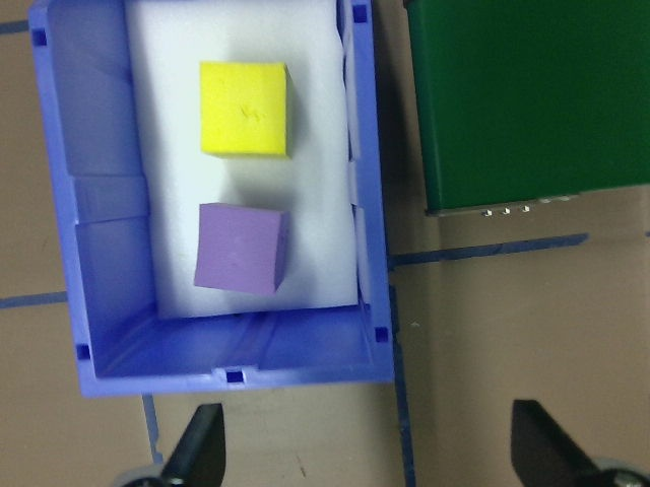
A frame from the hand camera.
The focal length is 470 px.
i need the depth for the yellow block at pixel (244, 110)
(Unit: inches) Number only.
12.9
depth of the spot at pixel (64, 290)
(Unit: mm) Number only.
439
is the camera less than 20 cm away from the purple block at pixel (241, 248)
No
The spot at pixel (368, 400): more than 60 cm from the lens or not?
No
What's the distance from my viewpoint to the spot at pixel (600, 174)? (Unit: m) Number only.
0.349
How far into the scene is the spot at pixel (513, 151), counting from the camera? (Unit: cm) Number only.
34.9
